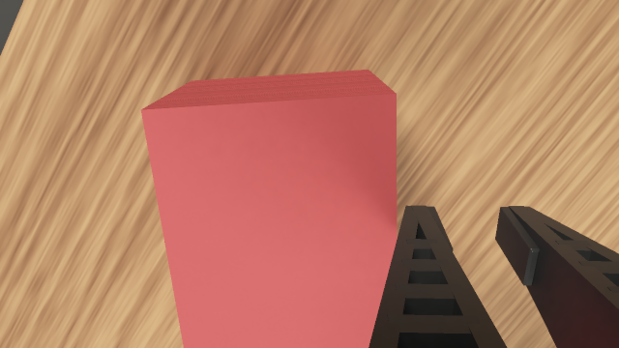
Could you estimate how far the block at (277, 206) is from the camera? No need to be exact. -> About 11 centimetres.
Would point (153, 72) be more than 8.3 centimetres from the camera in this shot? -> yes
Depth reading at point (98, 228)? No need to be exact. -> It's 16 centimetres away.
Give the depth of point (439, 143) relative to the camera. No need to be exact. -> The depth is 15 centimetres.
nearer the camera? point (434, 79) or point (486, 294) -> Going with point (434, 79).
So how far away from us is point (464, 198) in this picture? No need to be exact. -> About 16 centimetres.
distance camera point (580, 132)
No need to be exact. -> It's 15 centimetres away.
